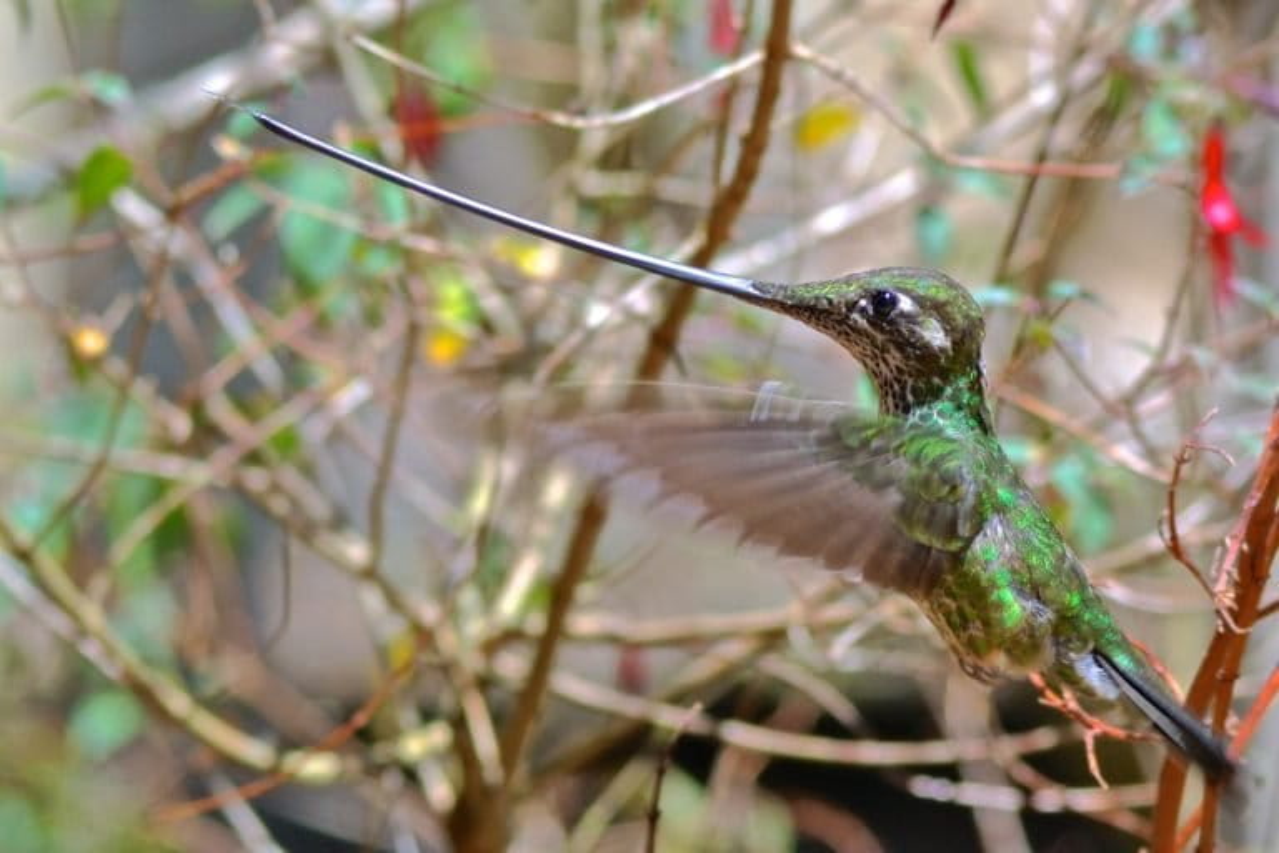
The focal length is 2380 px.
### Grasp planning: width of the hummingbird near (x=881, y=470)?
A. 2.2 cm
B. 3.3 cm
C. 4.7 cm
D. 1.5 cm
C

